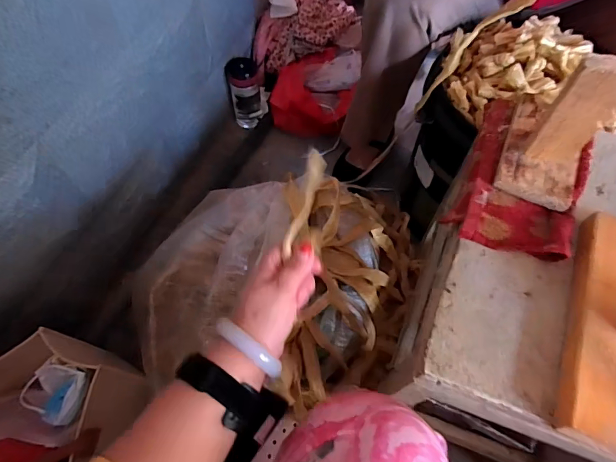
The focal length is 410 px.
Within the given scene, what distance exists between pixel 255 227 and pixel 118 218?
0.947 feet

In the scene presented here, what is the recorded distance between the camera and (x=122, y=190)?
2.472 feet

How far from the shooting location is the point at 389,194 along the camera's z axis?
96.0cm

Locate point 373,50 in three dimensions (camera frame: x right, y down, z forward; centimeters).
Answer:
(11.1, -30.7, 69.7)

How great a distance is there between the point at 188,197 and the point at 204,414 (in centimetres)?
73.7

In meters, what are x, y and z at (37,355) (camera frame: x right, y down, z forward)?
(-0.392, 0.180, 0.596)

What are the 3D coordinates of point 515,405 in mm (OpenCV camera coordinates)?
(168, 142, 333)

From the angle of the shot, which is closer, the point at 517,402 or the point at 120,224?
the point at 517,402

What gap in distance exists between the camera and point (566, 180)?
0.426 m

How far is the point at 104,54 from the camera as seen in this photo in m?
0.587

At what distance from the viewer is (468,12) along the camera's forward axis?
70.9 cm

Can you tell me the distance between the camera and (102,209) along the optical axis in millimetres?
725

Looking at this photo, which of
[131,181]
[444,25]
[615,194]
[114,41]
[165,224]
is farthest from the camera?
[165,224]

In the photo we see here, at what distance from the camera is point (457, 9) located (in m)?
0.681

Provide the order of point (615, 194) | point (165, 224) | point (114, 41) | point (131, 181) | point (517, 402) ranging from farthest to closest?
point (165, 224), point (131, 181), point (114, 41), point (615, 194), point (517, 402)

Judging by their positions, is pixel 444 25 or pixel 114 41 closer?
pixel 114 41

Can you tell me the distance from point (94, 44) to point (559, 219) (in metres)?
0.619

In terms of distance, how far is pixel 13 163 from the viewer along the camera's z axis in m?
0.521

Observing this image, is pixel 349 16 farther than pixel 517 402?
Yes

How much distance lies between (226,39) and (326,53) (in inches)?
9.50

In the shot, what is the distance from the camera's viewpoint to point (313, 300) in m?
0.644

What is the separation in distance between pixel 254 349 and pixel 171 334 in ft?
1.315

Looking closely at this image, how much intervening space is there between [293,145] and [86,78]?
531 mm
